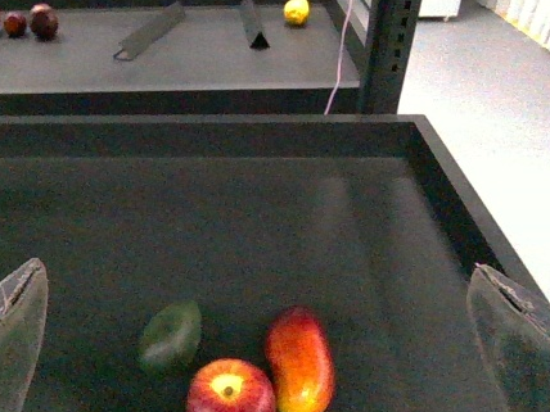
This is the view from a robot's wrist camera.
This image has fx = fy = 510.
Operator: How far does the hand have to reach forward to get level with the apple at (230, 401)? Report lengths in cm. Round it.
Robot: ~20 cm
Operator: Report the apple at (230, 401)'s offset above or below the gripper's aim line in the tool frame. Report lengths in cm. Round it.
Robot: down 33 cm
